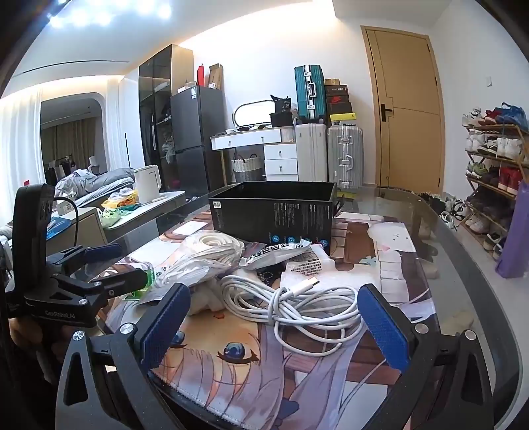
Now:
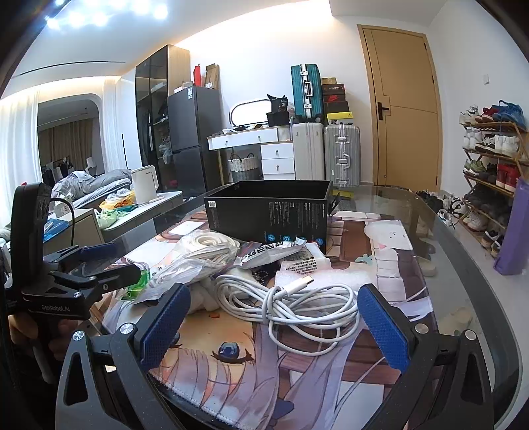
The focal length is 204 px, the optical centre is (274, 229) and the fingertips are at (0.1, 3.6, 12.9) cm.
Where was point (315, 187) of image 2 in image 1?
[319, 188]
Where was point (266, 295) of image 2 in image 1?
[272, 296]
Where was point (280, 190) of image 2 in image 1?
[284, 191]
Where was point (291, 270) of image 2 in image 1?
[296, 271]
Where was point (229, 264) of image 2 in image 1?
[234, 264]
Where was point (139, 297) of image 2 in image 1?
[143, 297]
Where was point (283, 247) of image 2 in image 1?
[289, 248]
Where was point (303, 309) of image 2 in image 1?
[309, 310]
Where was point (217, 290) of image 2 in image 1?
[222, 291]
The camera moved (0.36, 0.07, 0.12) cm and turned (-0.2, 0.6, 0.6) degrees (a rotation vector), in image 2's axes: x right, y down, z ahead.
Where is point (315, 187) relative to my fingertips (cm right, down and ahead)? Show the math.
Match in image 1: (319, 188)
Lens distortion: small
With the camera's turn undone = (319, 188) rotated by (0.2, -0.6, -0.6) degrees = (316, 187)
Disparity in x = 316 - 315 = 1 px, too small to triangulate
Estimated depth: about 33.1 cm
Right of the camera: about 6.8 cm
Down from the camera: about -7.0 cm
From the fingertips = (right, down, depth) - fingertips = (6.8, -7.0, 33.1) - (0.1, 3.6, 12.9) = (6.7, -10.6, 20.2) cm
Is that point where the fingertips would close? no
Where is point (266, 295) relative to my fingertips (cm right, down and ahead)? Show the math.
Match in image 1: (272, 296)
Lens distortion: small
With the camera's turn undone = (272, 296) rotated by (0.2, -0.6, -0.6) degrees = (271, 295)
Disparity in x = 271 - 266 = 5 px, too small to triangulate
Estimated depth: about 14.4 cm
Right of the camera: about -0.6 cm
Down from the camera: about 4.9 cm
From the fingertips = (right, down, depth) - fingertips = (-0.6, 4.9, 14.4) - (0.1, 3.6, 12.9) = (-0.7, 1.3, 1.5) cm
Is that point where the fingertips would close? maybe
